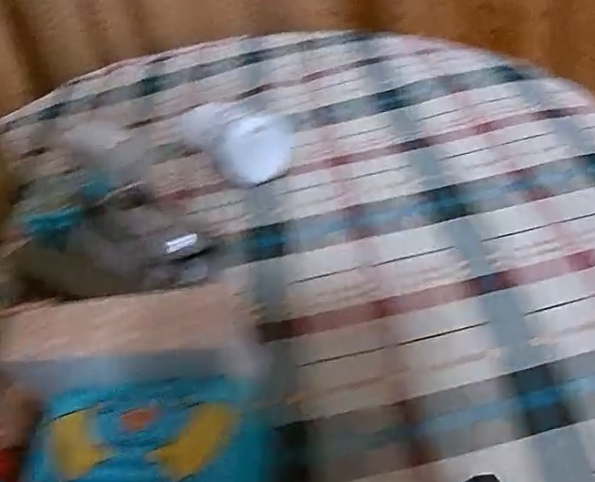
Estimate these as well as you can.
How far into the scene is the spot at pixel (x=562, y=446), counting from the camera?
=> 143 millimetres
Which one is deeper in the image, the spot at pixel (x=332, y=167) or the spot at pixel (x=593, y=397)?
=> The spot at pixel (x=332, y=167)
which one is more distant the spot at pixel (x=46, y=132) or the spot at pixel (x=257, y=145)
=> The spot at pixel (x=46, y=132)
